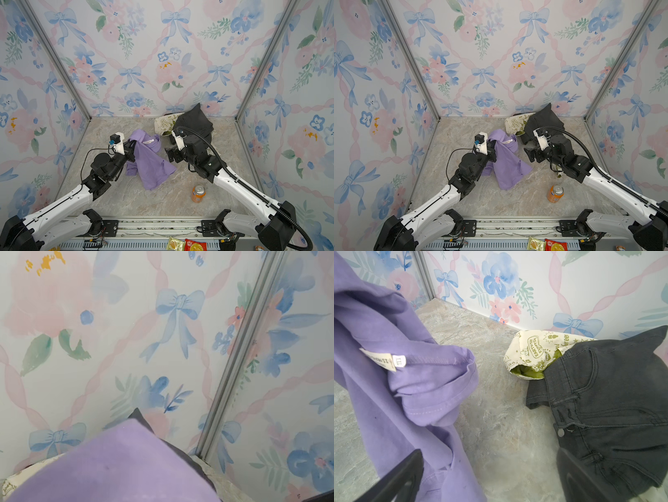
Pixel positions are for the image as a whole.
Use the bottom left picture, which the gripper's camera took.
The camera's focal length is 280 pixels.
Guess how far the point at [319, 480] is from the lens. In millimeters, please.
Roughly 745 mm from the viewpoint.
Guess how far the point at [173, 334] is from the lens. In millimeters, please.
Roughly 729 mm from the viewpoint.
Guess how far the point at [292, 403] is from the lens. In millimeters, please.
Roughly 797 mm from the viewpoint.
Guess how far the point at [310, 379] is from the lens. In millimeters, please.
Roughly 777 mm from the viewpoint.
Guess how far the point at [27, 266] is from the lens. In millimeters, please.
Roughly 459 mm from the viewpoint.
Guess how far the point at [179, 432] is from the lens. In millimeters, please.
Roughly 870 mm from the viewpoint.
